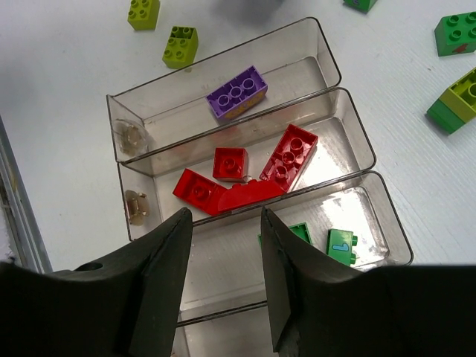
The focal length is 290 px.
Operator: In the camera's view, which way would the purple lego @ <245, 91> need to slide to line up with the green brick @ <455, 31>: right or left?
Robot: right
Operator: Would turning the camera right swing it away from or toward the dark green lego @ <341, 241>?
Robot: toward
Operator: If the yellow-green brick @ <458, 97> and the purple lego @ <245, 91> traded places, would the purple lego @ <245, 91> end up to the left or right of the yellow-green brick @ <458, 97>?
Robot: right
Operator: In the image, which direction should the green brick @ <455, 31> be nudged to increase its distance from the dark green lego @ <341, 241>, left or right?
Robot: right
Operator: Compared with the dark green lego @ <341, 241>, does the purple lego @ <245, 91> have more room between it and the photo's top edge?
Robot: no
